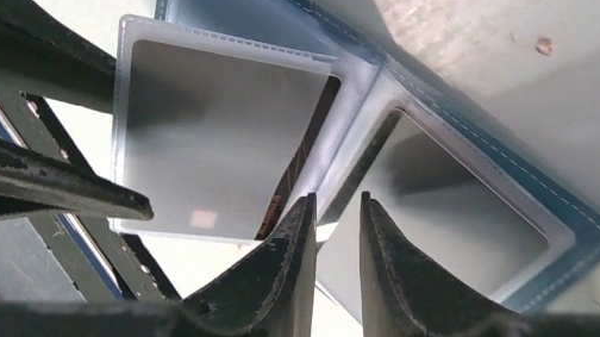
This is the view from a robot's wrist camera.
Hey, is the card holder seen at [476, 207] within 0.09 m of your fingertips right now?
Yes.

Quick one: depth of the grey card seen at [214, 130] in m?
0.147

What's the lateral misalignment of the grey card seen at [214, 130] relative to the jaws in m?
left: 0.035

